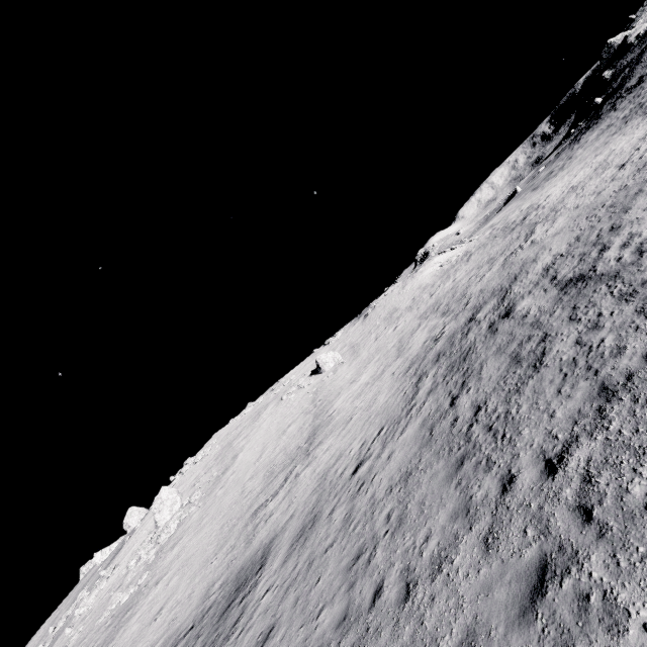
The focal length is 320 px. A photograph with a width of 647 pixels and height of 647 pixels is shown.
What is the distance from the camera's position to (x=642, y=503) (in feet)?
15.9

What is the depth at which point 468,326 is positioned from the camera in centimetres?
1897

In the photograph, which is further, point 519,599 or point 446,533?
point 446,533

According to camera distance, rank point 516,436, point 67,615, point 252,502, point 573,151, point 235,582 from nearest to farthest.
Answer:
point 516,436, point 235,582, point 252,502, point 67,615, point 573,151

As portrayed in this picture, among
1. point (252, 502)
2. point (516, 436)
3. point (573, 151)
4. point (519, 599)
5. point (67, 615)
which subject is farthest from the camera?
point (573, 151)

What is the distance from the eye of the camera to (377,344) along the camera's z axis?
117 feet

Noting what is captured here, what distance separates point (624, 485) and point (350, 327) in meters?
51.8

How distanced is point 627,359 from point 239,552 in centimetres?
2040

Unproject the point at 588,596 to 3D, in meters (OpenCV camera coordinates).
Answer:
(3.67, 3.78, 4.47)

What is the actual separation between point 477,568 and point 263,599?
9842mm

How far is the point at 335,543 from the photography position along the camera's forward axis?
11.3 metres

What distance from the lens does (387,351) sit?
30297mm

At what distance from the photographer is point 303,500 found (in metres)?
17.3

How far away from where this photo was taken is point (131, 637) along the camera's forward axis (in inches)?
790

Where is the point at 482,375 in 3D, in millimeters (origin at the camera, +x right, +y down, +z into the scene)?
(6160, 2014, 12516)

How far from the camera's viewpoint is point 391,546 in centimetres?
877

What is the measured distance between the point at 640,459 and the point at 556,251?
15.3 m

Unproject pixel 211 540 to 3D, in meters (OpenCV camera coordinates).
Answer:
(-8.04, 15.61, 23.28)

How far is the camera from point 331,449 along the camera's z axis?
20.7 m

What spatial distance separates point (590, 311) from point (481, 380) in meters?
4.07

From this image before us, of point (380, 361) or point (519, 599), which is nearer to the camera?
point (519, 599)

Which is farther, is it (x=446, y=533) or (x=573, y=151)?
(x=573, y=151)

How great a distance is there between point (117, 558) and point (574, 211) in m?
54.9
